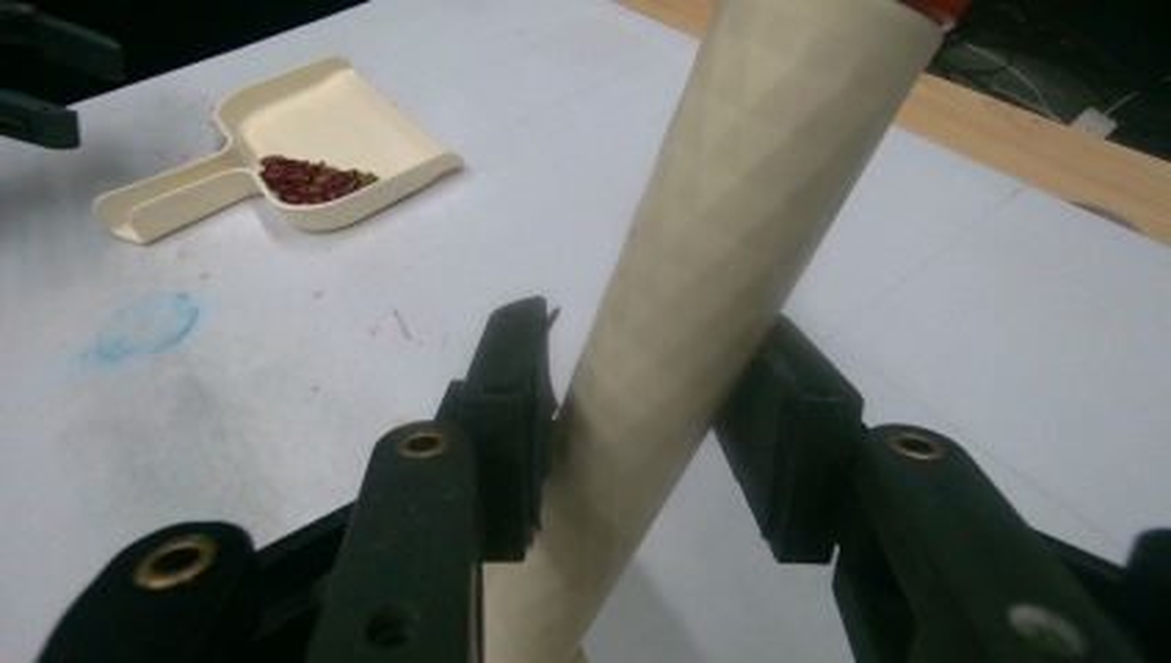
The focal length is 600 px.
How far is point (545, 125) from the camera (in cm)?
37.5
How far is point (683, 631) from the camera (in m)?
0.19
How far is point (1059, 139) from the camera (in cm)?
34.4
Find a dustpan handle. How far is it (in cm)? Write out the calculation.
Location: (156, 205)
Endpoints: (109, 225), (248, 172)
Size in pixels = √((248 - 109)² + (225 - 172)²) = 149 px
Physical size ≈ 8.9 cm
Depth = focal length × physical size / size in pixels = 600 × 8.9 / 149 = 35.8 cm
